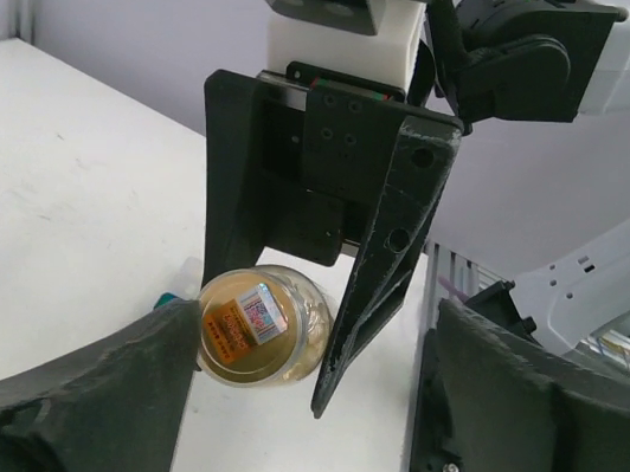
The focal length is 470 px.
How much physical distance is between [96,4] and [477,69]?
0.668 m

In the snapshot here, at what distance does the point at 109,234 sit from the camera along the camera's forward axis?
1.572 ft

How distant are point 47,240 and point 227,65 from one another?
37.5 cm

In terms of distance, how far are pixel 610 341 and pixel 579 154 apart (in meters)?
0.315

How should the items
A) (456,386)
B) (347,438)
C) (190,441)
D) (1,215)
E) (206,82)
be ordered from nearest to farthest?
(456,386) → (206,82) → (190,441) → (347,438) → (1,215)

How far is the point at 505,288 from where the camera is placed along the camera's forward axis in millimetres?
416

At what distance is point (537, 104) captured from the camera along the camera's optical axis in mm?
241

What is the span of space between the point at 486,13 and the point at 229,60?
0.508 m

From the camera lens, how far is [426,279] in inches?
25.80

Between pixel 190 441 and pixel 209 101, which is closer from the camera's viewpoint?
pixel 209 101

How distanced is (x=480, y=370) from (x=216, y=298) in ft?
0.292

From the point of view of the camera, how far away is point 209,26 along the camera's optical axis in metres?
0.667

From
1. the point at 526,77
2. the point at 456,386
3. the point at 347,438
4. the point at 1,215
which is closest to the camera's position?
the point at 456,386

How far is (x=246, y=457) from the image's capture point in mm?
360

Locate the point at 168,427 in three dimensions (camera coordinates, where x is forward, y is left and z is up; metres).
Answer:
(0.118, 0.038, -0.050)

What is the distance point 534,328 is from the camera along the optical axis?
1.259ft

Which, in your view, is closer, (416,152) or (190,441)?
(416,152)

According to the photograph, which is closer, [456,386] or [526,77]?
[456,386]

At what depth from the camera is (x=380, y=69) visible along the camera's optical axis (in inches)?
7.06

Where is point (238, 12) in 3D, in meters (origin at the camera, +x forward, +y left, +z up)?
(0.647, 0.105, 0.308)

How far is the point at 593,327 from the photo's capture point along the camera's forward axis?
1.224 ft

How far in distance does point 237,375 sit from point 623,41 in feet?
0.798

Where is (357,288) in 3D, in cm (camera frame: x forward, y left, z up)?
(18.3, -1.7, -2.1)
